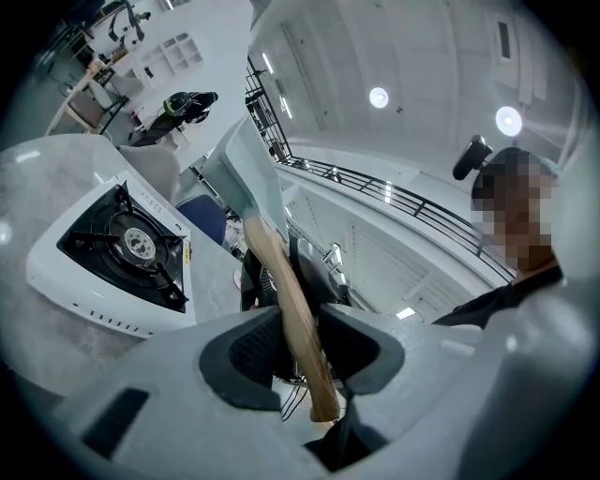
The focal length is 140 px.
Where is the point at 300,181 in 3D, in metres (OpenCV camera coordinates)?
(0.004, -1.398, 3.352)

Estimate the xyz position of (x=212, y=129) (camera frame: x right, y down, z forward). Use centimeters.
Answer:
(-178.5, -220.1, 218.5)

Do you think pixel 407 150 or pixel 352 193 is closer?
pixel 352 193

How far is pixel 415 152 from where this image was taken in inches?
108.61

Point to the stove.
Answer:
(123, 248)

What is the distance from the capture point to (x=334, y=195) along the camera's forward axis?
2.603 meters

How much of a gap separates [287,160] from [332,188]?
9.825 ft

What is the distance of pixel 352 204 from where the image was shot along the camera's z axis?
2.303 meters

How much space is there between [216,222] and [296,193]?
2.619m

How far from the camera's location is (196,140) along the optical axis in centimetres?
209.1

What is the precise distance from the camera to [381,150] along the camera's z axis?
338.7cm

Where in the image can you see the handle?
(291, 308)

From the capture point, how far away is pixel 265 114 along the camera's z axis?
139.98 inches

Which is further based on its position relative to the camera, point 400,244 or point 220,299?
point 400,244

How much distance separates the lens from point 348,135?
4.249 m

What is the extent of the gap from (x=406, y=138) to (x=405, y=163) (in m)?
0.832

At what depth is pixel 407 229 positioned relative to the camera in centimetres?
168.3

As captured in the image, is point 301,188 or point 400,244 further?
point 301,188

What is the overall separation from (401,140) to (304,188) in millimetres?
3163
